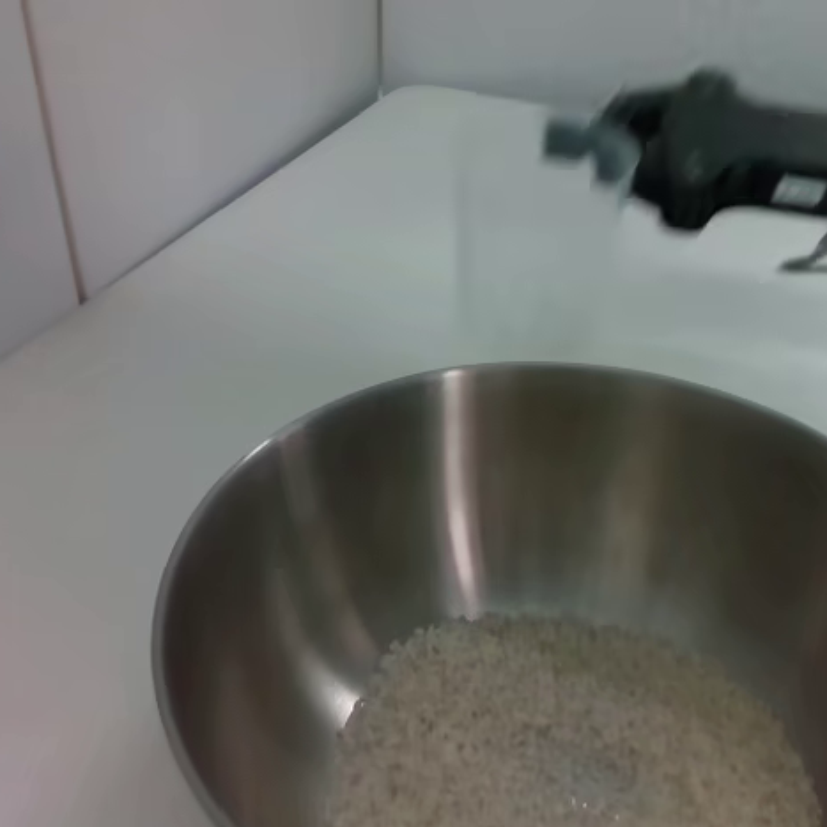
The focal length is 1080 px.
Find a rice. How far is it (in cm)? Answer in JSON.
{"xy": [572, 746], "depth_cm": 35.1}
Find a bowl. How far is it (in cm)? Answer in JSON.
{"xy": [466, 480], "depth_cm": 38.8}
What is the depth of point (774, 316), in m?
0.58
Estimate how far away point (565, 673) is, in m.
0.38
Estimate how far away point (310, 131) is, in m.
0.77
